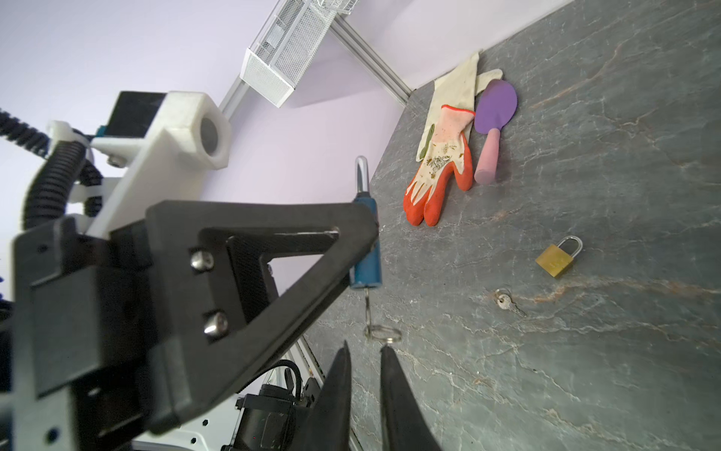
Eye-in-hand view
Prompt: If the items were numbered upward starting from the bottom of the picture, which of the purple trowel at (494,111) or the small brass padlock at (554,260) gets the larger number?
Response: the purple trowel

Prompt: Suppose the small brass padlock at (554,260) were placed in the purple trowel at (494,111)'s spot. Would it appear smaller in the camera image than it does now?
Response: yes

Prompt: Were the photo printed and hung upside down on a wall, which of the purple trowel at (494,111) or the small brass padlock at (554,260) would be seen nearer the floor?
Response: the purple trowel

